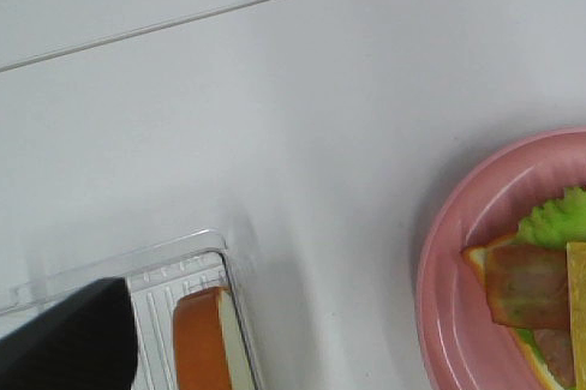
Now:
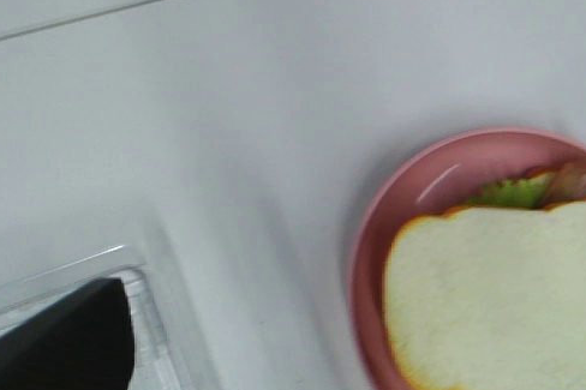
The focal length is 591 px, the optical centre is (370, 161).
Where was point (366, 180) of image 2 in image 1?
[442, 178]
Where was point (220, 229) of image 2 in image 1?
[296, 219]
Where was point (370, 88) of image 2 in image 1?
[450, 85]
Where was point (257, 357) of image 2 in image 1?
[326, 346]
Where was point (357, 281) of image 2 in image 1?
[426, 279]
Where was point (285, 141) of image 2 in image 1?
[362, 135]
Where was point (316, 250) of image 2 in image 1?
[388, 245]
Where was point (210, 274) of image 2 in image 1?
[285, 262]
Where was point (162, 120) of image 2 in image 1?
[247, 112]
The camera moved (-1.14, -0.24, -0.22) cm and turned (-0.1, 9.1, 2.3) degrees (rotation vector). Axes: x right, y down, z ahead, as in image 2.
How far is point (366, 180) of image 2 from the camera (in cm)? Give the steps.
Match in image 1: (442, 178)
Lens distortion: small
With the camera's turn undone = (442, 178) rotated by (0.1, -9.1, -2.3) degrees = (348, 176)
Shift in x = 348 - 366 = -18 px
Pixels from centre = 348 - 370 = -22 px
Depth = (focal length * move right - pixels from centre * move ahead) / shift = (591 * (-1.14) - (-22) * (-0.22)) / (-18) = (-673.74 - 4.84) / (-18) = -678.58 / (-18) = 37.7 cm
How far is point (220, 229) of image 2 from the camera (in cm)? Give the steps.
Match in image 1: (296, 219)
Lens distortion: small
With the camera's turn undone = (296, 219) rotated by (0.1, -9.1, -2.3) degrees = (200, 225)
Shift in x = 200 - 220 = -20 px
Pixels from centre = 200 - 370 = -170 px
Depth = (focal length * move right - pixels from centre * move ahead) / shift = (591 * (-1.14) - (-170) * (-0.22)) / (-20) = (-673.74 - 37.4) / (-20) = -711.14 / (-20) = 35.6 cm
